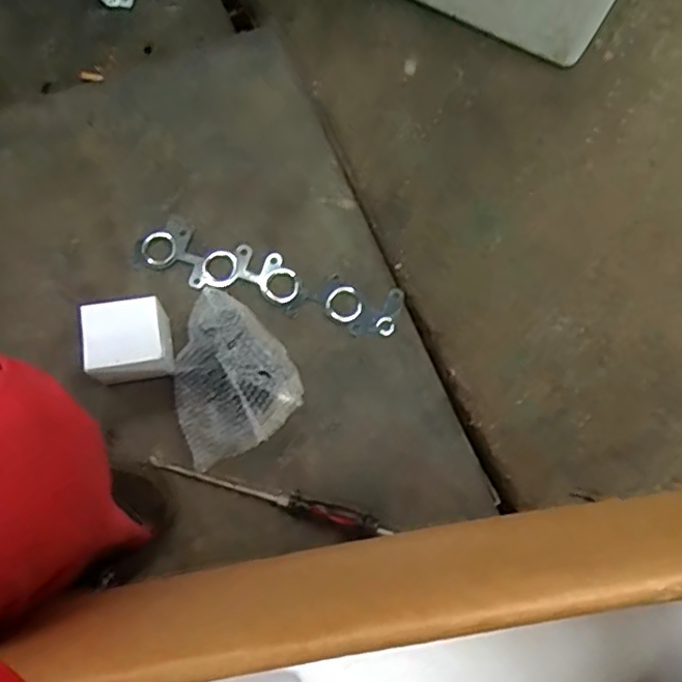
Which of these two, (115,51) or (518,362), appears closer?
(518,362)

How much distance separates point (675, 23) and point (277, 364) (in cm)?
72.9

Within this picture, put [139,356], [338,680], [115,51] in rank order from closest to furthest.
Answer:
[338,680] → [139,356] → [115,51]

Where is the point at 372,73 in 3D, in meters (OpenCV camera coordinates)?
(0.042, -0.353, 0.804)

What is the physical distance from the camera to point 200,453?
636 millimetres

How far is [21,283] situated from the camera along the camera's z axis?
0.739m

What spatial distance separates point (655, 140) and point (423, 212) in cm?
31.9

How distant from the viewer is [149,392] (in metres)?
0.660

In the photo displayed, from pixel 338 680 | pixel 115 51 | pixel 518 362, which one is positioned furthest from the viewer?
pixel 115 51

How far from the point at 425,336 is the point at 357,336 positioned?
86 mm

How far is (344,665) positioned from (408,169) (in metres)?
0.567

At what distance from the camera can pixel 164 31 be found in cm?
82.3

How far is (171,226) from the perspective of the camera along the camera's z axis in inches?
28.58

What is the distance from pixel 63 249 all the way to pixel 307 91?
0.364m

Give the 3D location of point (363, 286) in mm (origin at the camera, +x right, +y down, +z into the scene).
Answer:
(26, -64, 717)

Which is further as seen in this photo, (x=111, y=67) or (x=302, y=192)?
(x=111, y=67)

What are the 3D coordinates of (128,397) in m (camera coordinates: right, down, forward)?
(-0.233, 0.062, 0.665)

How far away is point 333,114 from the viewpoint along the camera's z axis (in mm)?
781

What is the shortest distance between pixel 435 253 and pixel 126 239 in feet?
1.207

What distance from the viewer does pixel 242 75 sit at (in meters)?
0.785

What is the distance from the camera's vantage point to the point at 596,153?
2.517ft

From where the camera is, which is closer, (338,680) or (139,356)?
(338,680)

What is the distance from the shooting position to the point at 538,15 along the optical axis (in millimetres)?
758
